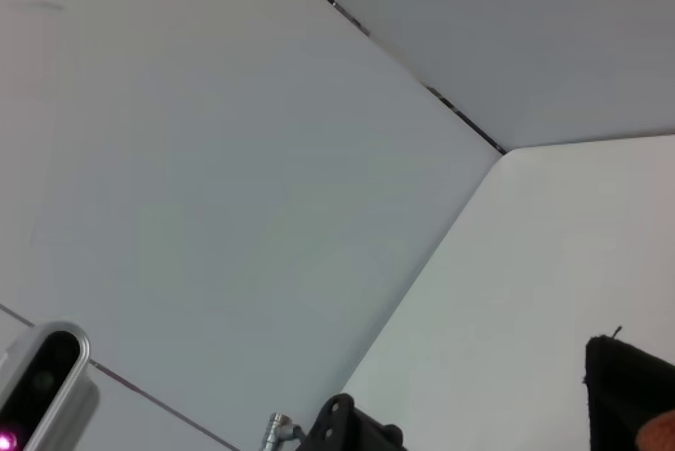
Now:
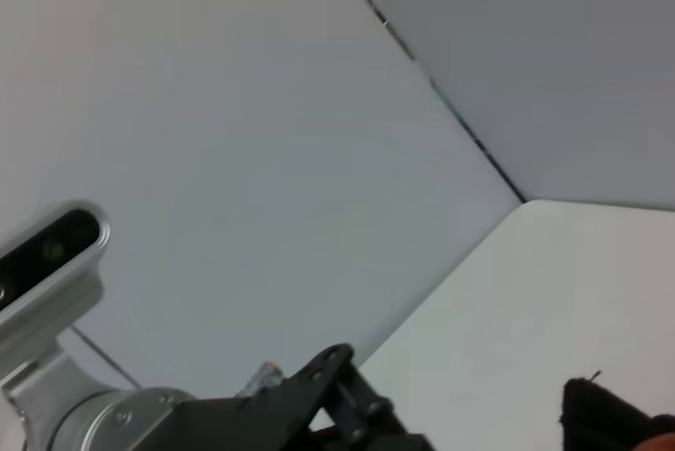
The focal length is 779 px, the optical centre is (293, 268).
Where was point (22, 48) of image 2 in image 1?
out of view
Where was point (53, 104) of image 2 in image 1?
[28, 150]
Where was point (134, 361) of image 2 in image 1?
[155, 381]
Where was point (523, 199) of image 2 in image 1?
[502, 151]
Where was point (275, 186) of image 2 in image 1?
[258, 187]
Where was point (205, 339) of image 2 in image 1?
[220, 347]
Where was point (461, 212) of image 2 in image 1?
[445, 176]
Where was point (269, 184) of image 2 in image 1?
[251, 185]
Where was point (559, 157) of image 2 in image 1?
[527, 104]
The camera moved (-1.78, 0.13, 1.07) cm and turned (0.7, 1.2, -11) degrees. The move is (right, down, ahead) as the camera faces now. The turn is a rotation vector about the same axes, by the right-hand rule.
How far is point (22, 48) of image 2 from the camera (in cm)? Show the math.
Same point in image 1: out of view, so can't triangulate
Depth by eye ≈ 65.4 cm
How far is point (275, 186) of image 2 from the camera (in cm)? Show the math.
Same point in image 1: (258, 187)
Lens distortion: small
With the camera's turn undone = (258, 187) rotated by (-0.7, -1.2, 11) degrees = (257, 190)
Disparity in x = 257 − 275 = -18 px
Pixels from centre = 257 − 293 = -36 px
Depth = (focal length × move right − pixels from centre × move ahead) ÷ disparity = (779 × (-1.78) − (-36) × 1.07) ÷ (-18) = (-1386.62 − (-38.52)) ÷ (-18) = -1348.1 ÷ (-18) = 74.9 cm
